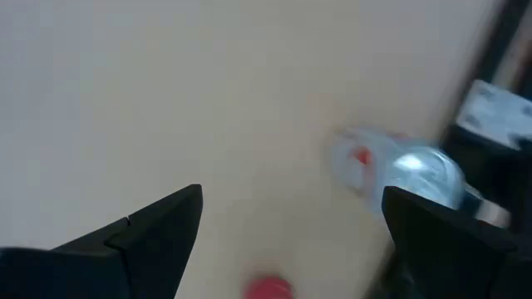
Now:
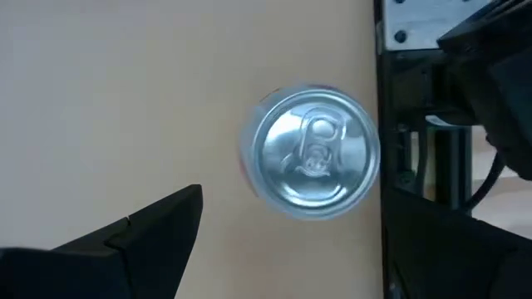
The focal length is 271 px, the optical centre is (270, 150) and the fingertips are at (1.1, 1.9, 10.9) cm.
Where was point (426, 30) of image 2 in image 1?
[497, 127]
